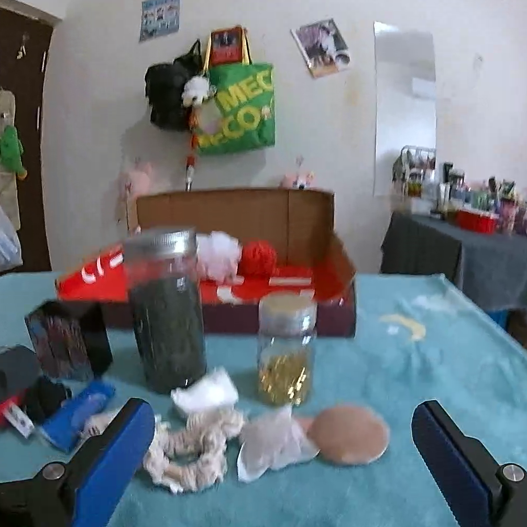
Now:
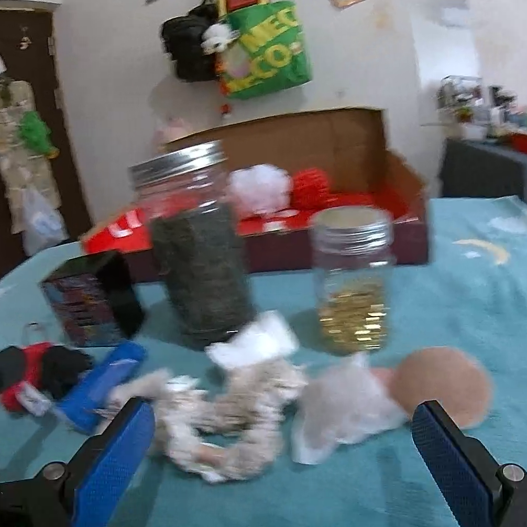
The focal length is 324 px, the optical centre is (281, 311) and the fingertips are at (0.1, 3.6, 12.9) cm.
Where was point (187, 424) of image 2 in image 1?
[158, 447]
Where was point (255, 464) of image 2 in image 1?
[208, 479]
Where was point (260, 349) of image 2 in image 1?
[211, 397]
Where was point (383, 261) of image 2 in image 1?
[311, 337]
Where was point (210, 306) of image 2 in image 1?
[174, 359]
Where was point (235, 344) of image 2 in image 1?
[192, 392]
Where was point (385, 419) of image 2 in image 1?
[304, 453]
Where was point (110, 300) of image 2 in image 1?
[85, 342]
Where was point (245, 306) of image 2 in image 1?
[202, 362]
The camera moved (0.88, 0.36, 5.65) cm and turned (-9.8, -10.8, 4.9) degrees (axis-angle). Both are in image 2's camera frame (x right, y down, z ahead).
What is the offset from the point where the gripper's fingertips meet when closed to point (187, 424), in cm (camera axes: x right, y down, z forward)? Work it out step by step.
Match in image 1: (158, 447)
Lens distortion: too large to triangulate
Estimated depth ≈ 13.2 cm
Right of the camera ≈ -4.1 cm
Down from the camera ≈ 5.0 cm
From the fingertips = (right, down, depth) − fingertips = (-4.1, 5.0, 13.2) − (0.1, 3.6, 12.9) = (-4.2, 1.4, 0.3) cm
Between the fingers? maybe
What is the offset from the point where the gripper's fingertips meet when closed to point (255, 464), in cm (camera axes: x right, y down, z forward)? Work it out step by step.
Match in image 1: (208, 479)
Lens distortion: too large to triangulate
Estimated depth ≈ 12.3 cm
Right of the camera ≈ -1.1 cm
Down from the camera ≈ 6.3 cm
From the fingertips = (right, down, depth) − fingertips = (-1.1, 6.3, 12.3) − (0.1, 3.6, 12.9) = (-1.2, 2.7, -0.6) cm
Between the fingers? no
